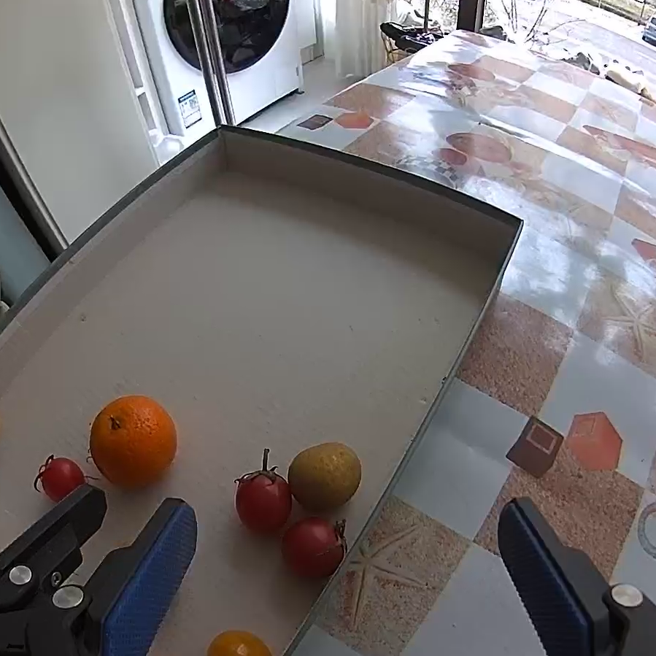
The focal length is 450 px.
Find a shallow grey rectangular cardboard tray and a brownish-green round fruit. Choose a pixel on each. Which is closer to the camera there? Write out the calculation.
Shallow grey rectangular cardboard tray: pixel (290, 294), depth ≈ 22.7 cm
Brownish-green round fruit: pixel (326, 472), depth ≈ 15.9 cm
Compare the depths: 15.9 < 22.7
Closer: brownish-green round fruit
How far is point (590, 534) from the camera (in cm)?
16.7
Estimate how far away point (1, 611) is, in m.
0.068
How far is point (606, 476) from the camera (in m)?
0.178
